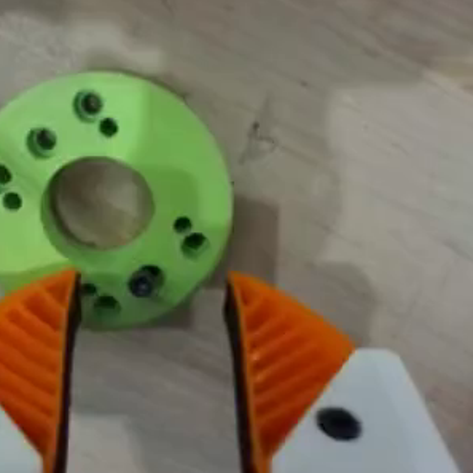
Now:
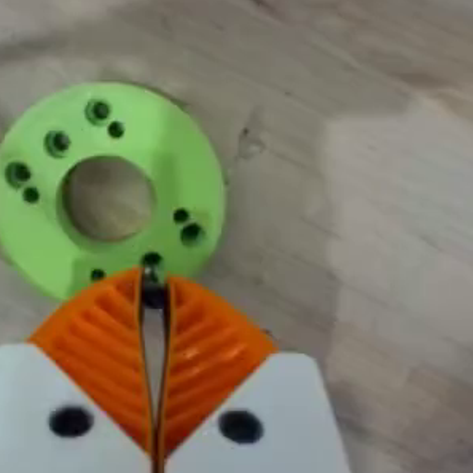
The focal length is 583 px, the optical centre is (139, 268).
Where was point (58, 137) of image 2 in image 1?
[43, 135]
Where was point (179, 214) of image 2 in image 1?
[180, 220]
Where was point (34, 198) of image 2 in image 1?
[15, 202]
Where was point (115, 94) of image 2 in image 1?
[107, 85]
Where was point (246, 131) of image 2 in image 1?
[255, 126]
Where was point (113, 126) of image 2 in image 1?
[106, 122]
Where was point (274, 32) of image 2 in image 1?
[290, 13]
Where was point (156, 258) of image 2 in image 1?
[155, 269]
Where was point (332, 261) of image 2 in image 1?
[348, 271]
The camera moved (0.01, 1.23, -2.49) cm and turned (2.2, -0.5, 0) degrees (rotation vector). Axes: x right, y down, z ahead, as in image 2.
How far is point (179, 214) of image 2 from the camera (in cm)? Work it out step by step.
Match in image 1: (180, 220)
Lens distortion: small
With the camera's turn undone = (180, 220) rotated by (-2.2, 0.5, 0) degrees = (185, 242)
Shift in y = 242 - 214 = 28 px
Pixels from centre = 242 - 268 = -26 px
Depth = (focal length * move down - pixels from centre * move ahead) / shift = (583 * 1.23 - (-26) * (-2.49)) / 28 = (717.09 - 64.74) / 28 = 652.35 / 28 = 23.3 cm
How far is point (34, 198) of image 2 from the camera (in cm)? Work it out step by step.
Match in image 1: (15, 202)
Lens distortion: small
With the camera's turn undone = (15, 202) rotated by (-2.2, 0.5, 0) degrees = (21, 225)
Shift in y = 225 - 198 = 27 px
Pixels from centre = 225 - 268 = -43 px
Depth = (focal length * move down - pixels from centre * move ahead) / shift = (583 * 1.23 - (-43) * (-2.49)) / 27 = (717.09 - 107.07) / 27 = 610.02 / 27 = 22.6 cm
